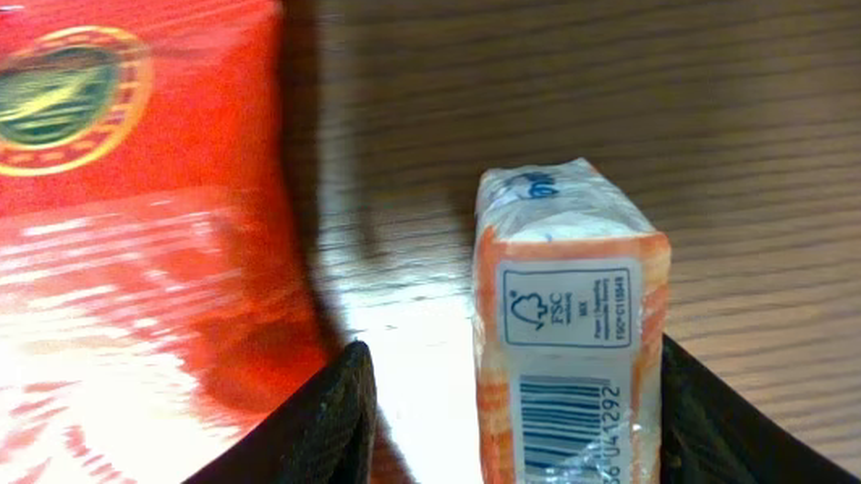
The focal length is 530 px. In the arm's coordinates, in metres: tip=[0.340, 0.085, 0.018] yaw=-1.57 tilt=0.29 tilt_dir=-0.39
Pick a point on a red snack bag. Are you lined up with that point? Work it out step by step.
Red snack bag: pixel (152, 343)
Going straight down, the gripper lands at: (494, 383)
Offset right in the picture ≈ -0.055 m
Offset up in the picture ≈ 0.012 m
Picture right, in the arm's axes = (cos(yaw), sin(yaw)) = (cos(-1.57), sin(-1.57)) = (0.001, -1.000)
Picture up, in the arm's axes = (-sin(yaw), cos(yaw)) = (1.000, 0.001)
Move = offset right × picture right + offset up × picture up = -0.055 × (0.001, -1.000) + 0.012 × (1.000, 0.001) = (0.012, 0.055) m
Target = tip + move = (0.340, 0.085) + (0.012, 0.055) = (0.352, 0.140) m
Distance to move = √(0.012² + 0.055²) = 0.056 m
Lined up (within 0.02 m)? 0.056 ≥ 0.02, so no
